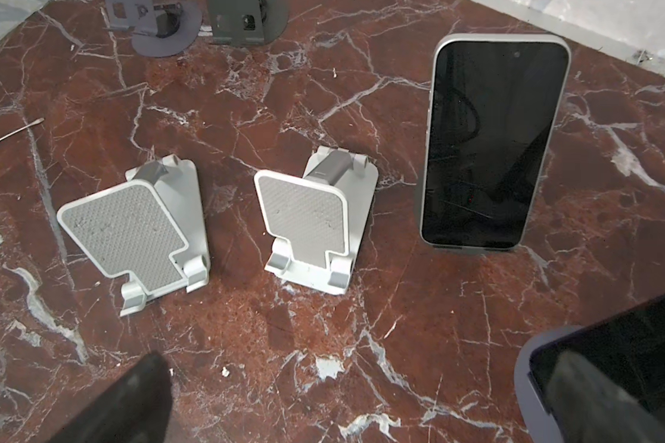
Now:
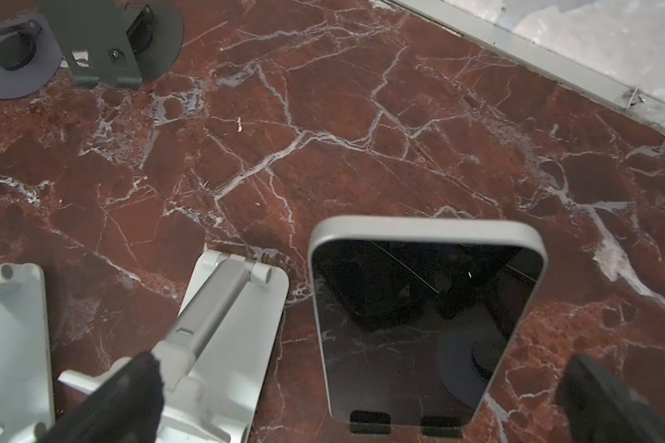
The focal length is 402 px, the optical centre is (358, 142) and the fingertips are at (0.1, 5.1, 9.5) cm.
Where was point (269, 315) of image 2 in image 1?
[364, 195]
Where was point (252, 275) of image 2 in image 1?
[355, 161]
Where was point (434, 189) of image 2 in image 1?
[483, 114]
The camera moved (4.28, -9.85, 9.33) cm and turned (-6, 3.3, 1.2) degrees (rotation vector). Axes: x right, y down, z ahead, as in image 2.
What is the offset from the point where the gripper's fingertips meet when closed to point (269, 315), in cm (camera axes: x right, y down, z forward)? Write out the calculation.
In image 1: (364, 195)
Lens distortion: small
With the camera's turn undone = (364, 195) rotated by (6, -3.3, -1.2) degrees = (342, 153)
Shift in y = 153 - 315 = -162 px
Pixels from centre = 153 - 142 = 11 px
Depth = (focal length × move down - pixels from centre × move ahead) / shift = (402 × (-9.85) - 11 × 9.33) / (-162) = (-3959.7 - 102.63) / (-162) = -4062.33 / (-162) = 25.1 cm
Right of the camera ≈ -5.6 cm
Down from the camera ≈ 10.1 cm
Offset = (right, down, depth) - fingertips = (-5.6, 10.1, 25.1) - (0.1, 5.1, 9.5) = (-5.7, 5.0, 15.6) cm
Between the fingers? no
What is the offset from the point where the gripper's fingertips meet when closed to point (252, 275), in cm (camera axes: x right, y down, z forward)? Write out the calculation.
In image 1: (355, 161)
Lens distortion: small
With the camera's turn undone = (355, 161) rotated by (6, -3.3, -1.2) degrees = (332, 119)
Shift in y = 119 - 275 = -156 px
Pixels from centre = 119 - 142 = -23 px
Depth = (focal length × move down - pixels from centre × move ahead) / shift = (402 × (-9.85) - (-23) × 9.33) / (-156) = (-3959.7 - (-214.59)) / (-156) = -3745.11 / (-156) = 24.0 cm
Right of the camera ≈ -6.3 cm
Down from the camera ≈ 7.4 cm
Offset = (right, down, depth) - fingertips = (-6.3, 7.4, 24.0) - (0.1, 5.1, 9.5) = (-6.4, 2.3, 14.5) cm
Between the fingers? no
